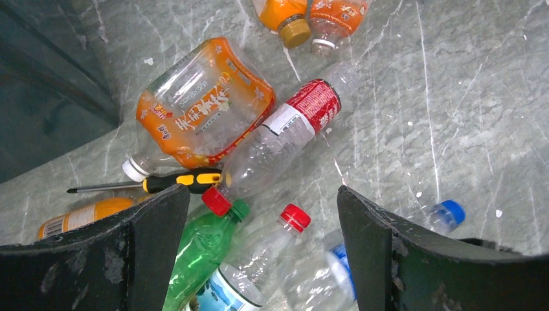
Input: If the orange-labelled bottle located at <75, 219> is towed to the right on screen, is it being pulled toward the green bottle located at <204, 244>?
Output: Yes.
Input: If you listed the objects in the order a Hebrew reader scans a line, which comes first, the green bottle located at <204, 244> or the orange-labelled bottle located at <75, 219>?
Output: The green bottle.
